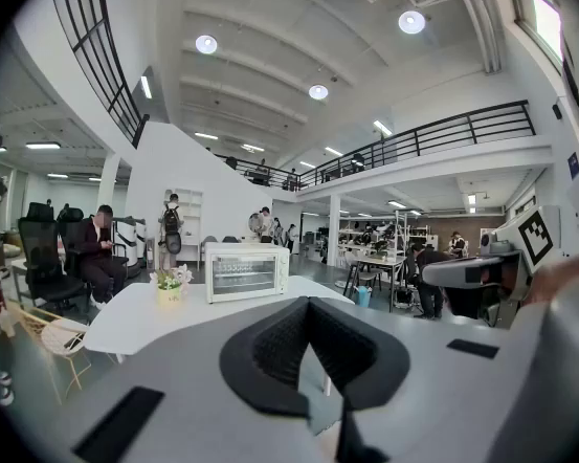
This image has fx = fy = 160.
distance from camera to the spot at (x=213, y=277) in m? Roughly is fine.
0.7 meters
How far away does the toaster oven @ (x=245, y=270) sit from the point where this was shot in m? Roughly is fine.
0.8 meters
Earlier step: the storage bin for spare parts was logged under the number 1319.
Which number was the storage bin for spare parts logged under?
It was logged under the number 1319.
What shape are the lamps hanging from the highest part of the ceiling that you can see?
They look round.
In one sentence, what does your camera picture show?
It shows a gripper facing a white table in a large, busy indoor workspace with people and equipment in the background.
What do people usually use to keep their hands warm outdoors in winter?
Gloves or mittens
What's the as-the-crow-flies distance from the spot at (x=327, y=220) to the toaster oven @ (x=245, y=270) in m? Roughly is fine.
6.2 meters
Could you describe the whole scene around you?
I'm in a bright, high-ceilinged workspace with white walls and an upper level behind black railings. A white table in front of me holds a small oven and a pot of flowers, and my dark gripper is at the bottom of the view. Several people are sitting, standing or working around the room.
